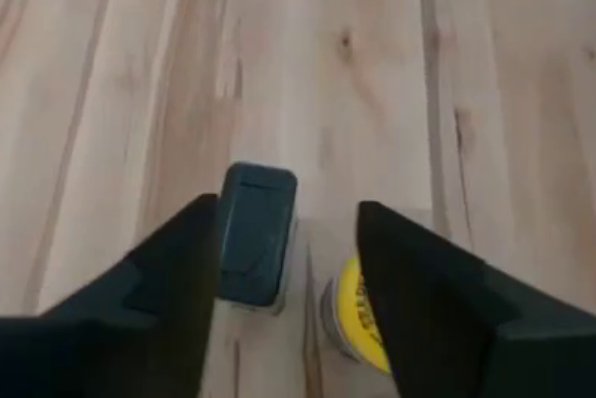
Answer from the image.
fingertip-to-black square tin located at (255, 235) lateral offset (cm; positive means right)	-0.6
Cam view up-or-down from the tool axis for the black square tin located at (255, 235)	down
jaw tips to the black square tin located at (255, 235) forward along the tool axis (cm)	7.7
